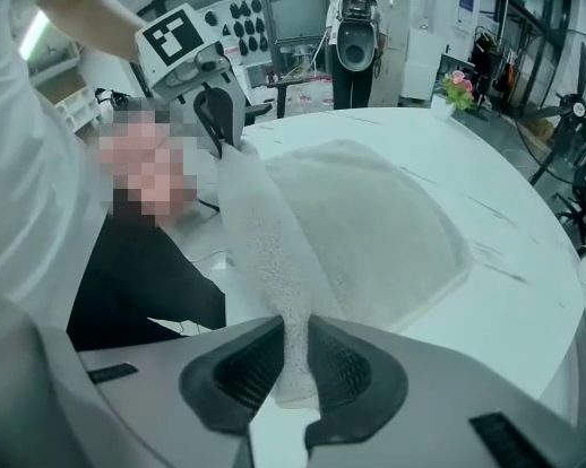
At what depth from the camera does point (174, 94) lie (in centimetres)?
15.4

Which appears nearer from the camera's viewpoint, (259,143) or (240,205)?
(240,205)

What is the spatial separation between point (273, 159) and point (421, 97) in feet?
10.18

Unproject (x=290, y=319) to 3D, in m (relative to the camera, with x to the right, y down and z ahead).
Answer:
(-0.002, 0.063, 0.118)

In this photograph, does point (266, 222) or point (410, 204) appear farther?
point (410, 204)

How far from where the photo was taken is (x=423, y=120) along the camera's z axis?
35.9 cm

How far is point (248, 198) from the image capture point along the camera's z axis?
16.3 cm

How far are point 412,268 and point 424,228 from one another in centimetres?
6.3

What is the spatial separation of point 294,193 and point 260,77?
3.22m

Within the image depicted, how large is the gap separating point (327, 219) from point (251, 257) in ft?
0.36

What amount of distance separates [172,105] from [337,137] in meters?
0.30

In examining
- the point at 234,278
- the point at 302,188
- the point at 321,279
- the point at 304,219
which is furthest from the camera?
the point at 302,188

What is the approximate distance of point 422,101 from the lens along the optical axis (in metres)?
1.81

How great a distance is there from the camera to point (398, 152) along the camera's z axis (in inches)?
10.96

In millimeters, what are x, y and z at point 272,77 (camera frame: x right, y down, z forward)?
(-356, -2533, 2183)

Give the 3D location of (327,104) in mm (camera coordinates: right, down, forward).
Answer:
(485, -1863, 2082)

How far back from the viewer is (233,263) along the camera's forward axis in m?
0.20

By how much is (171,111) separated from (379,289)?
1.057ft

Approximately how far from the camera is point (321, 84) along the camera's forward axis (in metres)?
1.88

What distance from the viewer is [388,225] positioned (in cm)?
19.5

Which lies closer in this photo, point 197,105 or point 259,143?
point 197,105

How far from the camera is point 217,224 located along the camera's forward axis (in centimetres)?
126.6

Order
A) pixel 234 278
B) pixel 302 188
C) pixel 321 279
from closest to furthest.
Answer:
pixel 321 279
pixel 234 278
pixel 302 188
